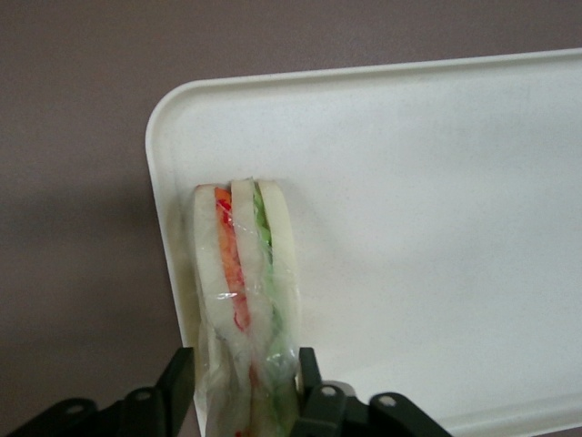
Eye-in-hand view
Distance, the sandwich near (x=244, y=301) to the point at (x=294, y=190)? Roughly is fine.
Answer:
The 3D distance between the sandwich near (x=244, y=301) and the point at (x=294, y=190) comes to 85 mm.
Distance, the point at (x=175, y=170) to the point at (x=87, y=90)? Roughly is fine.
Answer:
The 3D distance between the point at (x=175, y=170) and the point at (x=87, y=90) comes to 64 mm.
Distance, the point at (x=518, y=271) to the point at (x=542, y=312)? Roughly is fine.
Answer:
The 3D distance between the point at (x=518, y=271) and the point at (x=542, y=312) comes to 39 mm.
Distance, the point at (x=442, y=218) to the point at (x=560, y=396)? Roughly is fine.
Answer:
The 3D distance between the point at (x=442, y=218) and the point at (x=560, y=396) comes to 177 mm.
